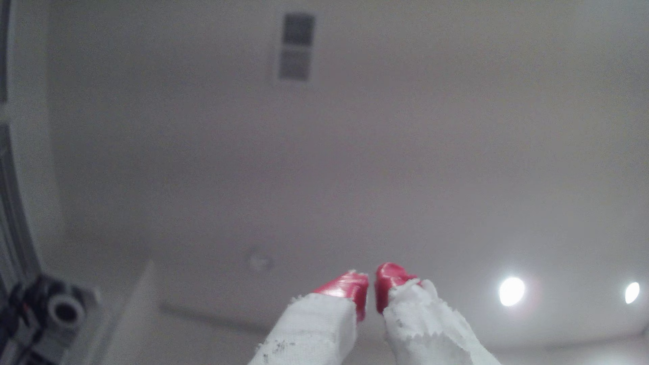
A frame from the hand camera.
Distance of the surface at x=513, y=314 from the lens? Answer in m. 1.042 meters.
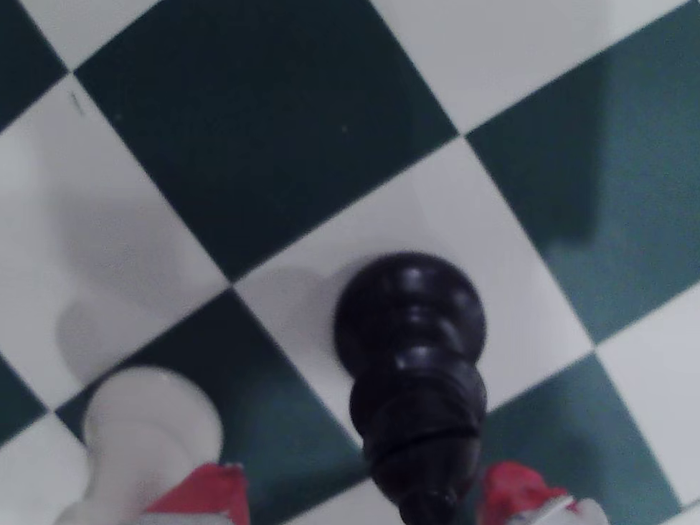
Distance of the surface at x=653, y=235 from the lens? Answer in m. 0.118 meters.
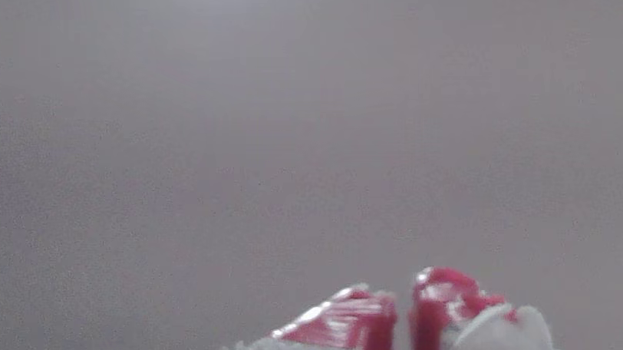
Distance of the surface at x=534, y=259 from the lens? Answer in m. 0.851 meters.
